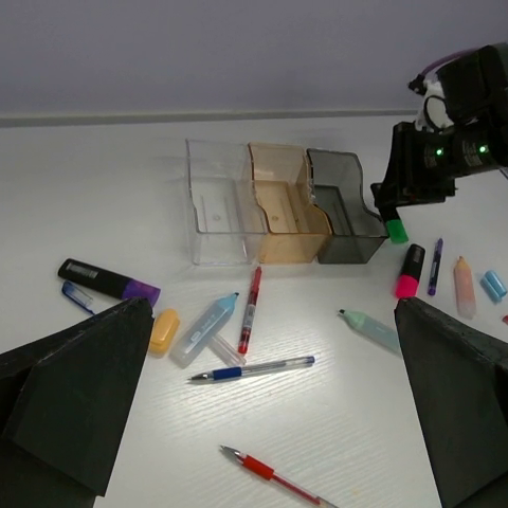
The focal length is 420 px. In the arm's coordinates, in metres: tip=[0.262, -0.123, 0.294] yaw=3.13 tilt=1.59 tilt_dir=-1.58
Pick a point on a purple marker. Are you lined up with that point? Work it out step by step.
Purple marker: pixel (103, 280)
Spot straight below the gripper: (197, 480)
Gap right in the picture ~ -0.124 m
Gap up in the picture ~ 0.178 m
Picture right, in the arm's axes = (cos(yaw), sin(yaw)) = (cos(3.13), sin(3.13)) = (-1.000, 0.012)
Picture up, in the arm's axes = (-sin(yaw), cos(yaw)) = (-0.012, -1.000)
Move = gap right * picture right + gap up * picture up = -0.124 * (-1.000, 0.012) + 0.178 * (-0.012, -1.000) = (0.122, -0.179) m
New position = tip + move = (0.262, -0.123) + (0.122, -0.179) = (0.384, -0.302) m
Distance to move = sqrt(0.122**2 + (-0.179)**2) = 0.217 m
Lined up (within 0.02 m)? 0.217 >= 0.02, so no
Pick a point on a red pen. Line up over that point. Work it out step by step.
Red pen: pixel (247, 327)
Spot straight below the gripper: (197, 480)
Gap right in the picture ~ 0.032 m
Gap up in the picture ~ 0.152 m
Picture right, in the arm's axes = (cos(yaw), sin(yaw)) = (cos(3.13), sin(3.13)) = (-1.000, 0.012)
Picture up, in the arm's axes = (-sin(yaw), cos(yaw)) = (-0.012, -1.000)
Move = gap right * picture right + gap up * picture up = 0.032 * (-1.000, 0.012) + 0.152 * (-0.012, -1.000) = (-0.034, -0.152) m
New position = tip + move = (0.262, -0.123) + (-0.034, -0.152) = (0.228, -0.275) m
Distance to move = sqrt((-0.034)**2 + (-0.152)**2) = 0.156 m
Lined up to begin with (within 0.02 m)? 0.156 >= 0.02, so no
